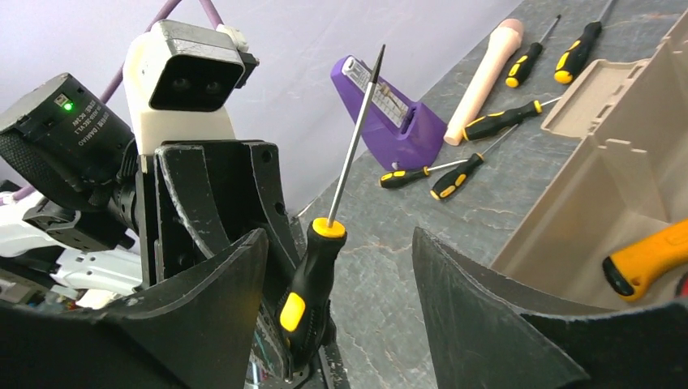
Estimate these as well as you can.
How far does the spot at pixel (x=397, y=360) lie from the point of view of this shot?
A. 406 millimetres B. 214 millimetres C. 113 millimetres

A

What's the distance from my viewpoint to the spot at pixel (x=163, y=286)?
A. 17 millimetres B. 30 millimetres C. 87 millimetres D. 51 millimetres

C

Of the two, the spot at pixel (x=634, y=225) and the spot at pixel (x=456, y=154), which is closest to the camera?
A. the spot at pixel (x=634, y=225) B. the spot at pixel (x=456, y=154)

A

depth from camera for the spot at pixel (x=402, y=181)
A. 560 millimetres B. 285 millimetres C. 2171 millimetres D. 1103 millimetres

A

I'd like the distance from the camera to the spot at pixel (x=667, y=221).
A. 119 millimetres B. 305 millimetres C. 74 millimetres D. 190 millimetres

B

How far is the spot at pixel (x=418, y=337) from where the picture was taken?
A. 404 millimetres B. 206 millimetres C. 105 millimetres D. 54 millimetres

A

